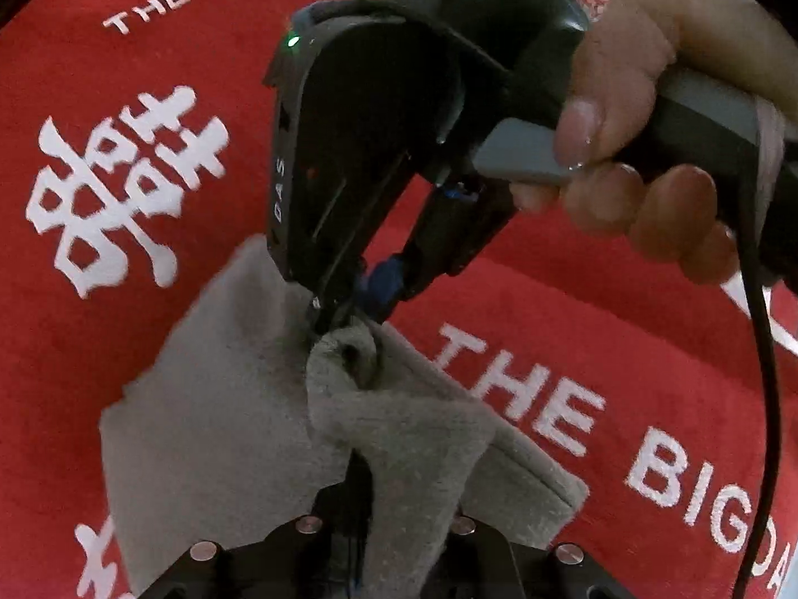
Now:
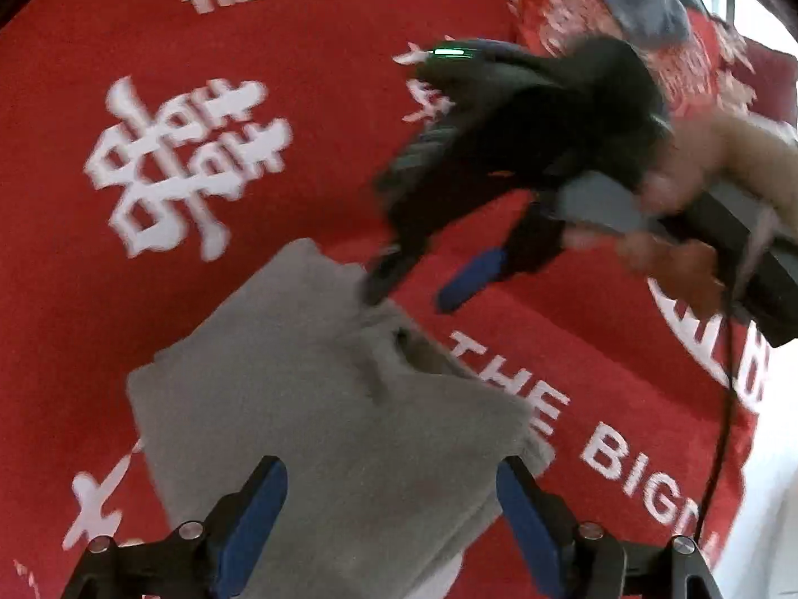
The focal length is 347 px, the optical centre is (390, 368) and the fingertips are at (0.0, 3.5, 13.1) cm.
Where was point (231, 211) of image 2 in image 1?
[175, 228]
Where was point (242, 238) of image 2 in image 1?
[192, 253]
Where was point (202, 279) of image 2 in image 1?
[158, 304]
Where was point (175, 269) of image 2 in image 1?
[128, 300]
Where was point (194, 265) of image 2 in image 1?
[147, 292]
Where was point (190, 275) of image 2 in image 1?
[145, 302]
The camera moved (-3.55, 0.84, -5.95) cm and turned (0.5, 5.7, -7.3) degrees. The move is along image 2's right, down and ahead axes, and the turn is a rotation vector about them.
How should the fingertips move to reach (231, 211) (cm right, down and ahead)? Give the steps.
Match in image 1: (175, 228)
Lens distortion: too large to triangulate
Depth by eye ≈ 26.9 cm
Right of the camera ≈ -14.6 cm
Down from the camera ≈ -14.4 cm
From the fingertips = (right, down, depth) - fingertips = (-14.6, -14.4, 26.9) - (0.0, 3.5, 13.1) = (-14.6, -17.9, 13.8) cm
Between the fingers? no
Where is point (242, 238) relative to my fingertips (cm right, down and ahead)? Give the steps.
Match in image 1: (192, 253)
Lens distortion: too large to triangulate
Depth by eye ≈ 29.0 cm
Right of the camera ≈ -14.0 cm
Down from the camera ≈ -12.3 cm
From the fingertips = (right, down, depth) - fingertips = (-14.0, -12.3, 29.0) - (0.0, 3.5, 13.1) = (-14.0, -15.8, 15.9) cm
Between the fingers? no
